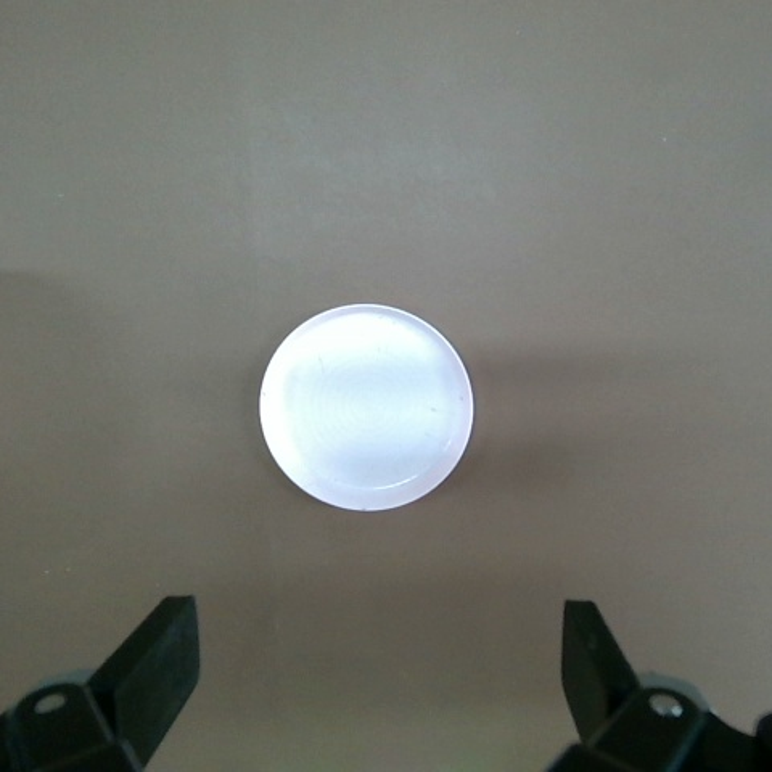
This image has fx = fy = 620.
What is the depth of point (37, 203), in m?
0.516
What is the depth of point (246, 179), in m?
0.518
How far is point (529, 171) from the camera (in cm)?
52.4
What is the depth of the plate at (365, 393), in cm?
54.4
